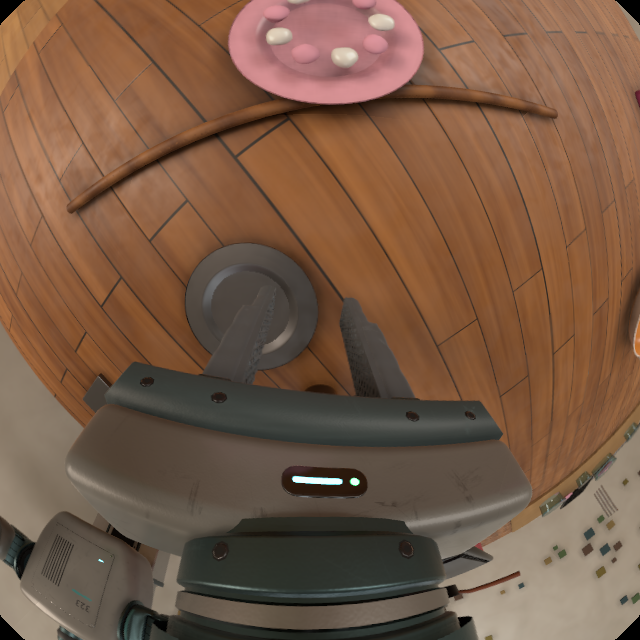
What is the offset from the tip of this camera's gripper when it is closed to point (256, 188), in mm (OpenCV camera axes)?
(-47, -105, 1)

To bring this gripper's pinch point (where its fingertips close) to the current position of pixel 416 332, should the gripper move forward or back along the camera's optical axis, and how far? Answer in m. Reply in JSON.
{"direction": "forward", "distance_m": 0.068}

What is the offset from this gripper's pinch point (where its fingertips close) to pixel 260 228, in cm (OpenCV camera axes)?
(-4.5, -7.2, 1.6)

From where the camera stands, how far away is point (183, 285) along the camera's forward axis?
0.243 m

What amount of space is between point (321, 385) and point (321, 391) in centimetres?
1.2

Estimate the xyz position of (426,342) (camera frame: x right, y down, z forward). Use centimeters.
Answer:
(12.1, 2.6, 28.1)

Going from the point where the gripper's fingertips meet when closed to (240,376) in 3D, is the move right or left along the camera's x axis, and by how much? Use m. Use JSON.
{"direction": "left", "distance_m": 0.021}

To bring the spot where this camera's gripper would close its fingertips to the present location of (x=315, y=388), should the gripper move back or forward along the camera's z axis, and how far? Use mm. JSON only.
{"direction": "forward", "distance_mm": 82}

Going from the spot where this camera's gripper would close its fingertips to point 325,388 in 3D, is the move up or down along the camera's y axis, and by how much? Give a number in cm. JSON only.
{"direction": "down", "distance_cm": 8.9}

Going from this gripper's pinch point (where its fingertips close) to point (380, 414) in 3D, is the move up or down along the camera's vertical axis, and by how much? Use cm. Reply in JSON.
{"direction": "down", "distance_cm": 4.0}

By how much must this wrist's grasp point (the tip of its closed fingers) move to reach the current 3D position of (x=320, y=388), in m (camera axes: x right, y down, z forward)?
(0.010, 0.089, 0.081)

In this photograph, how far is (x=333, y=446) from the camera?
6.1 centimetres

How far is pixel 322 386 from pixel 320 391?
0.011 meters

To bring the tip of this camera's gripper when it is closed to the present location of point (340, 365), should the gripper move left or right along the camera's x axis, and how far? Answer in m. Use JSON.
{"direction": "right", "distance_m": 0.032}

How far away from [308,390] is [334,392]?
0.030 m

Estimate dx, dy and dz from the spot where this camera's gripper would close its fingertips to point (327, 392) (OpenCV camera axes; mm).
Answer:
(17, 92, 76)

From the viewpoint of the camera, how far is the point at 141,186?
0.642ft

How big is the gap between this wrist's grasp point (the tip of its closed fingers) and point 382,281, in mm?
86

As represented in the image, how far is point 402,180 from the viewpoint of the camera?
209mm

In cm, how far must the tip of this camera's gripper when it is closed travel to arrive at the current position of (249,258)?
7.2
